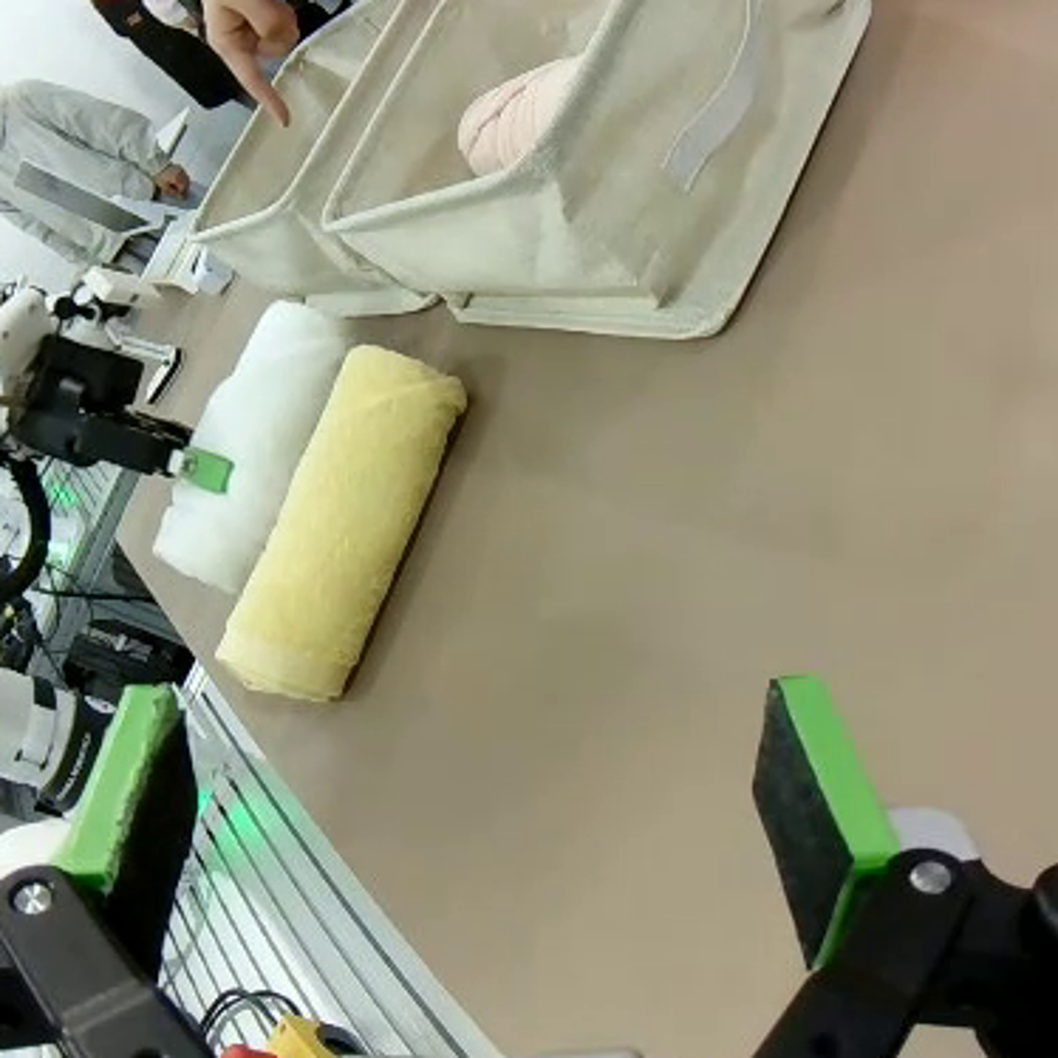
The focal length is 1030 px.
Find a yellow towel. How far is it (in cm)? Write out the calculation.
Position in the image: (363, 479)
Edges: (272, 687), (417, 362)
Span in pixels = √((417 - 272)² + (687 - 362)²) = 356 px
Actual span ≈ 20.5 cm
Depth = focal length × actual span / span in pixels = 1030 × 20.5 / 356 = 59.3 cm
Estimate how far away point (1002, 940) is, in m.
0.090
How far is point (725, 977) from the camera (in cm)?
31.3
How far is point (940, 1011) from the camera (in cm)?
9.3
